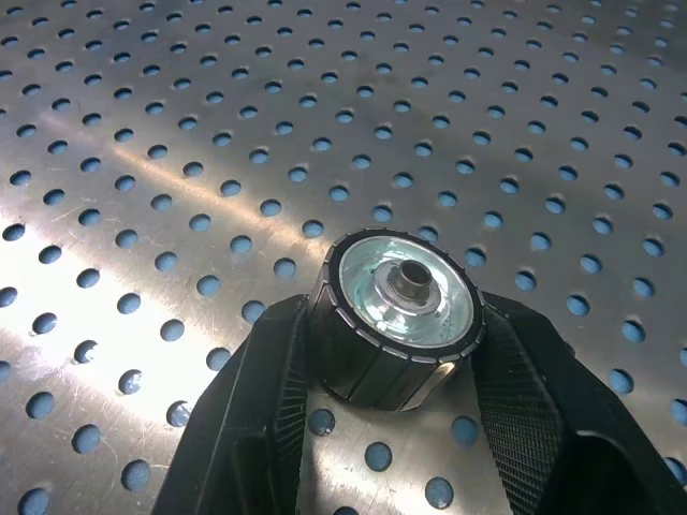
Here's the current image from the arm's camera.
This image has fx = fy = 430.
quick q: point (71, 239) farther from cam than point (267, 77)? No.
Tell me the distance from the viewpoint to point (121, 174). 143 mm.
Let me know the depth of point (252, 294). 120 mm.
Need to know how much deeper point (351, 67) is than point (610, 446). 120 mm.
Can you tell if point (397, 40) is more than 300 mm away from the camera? No.
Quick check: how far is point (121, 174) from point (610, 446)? 151 mm.
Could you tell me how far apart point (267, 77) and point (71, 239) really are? 97 mm.
